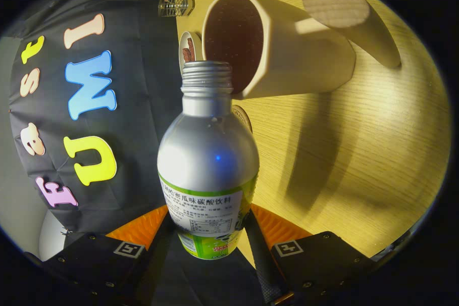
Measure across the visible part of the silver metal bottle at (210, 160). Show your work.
Actual size ≈ 5.9 cm
Opposite edges: (159, 148), (258, 171)
Size in pixels = √((258 - 159)² + (171 - 148)²) = 102 px
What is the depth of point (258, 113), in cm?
27.4
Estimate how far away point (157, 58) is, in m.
0.672
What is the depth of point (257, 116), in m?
0.277
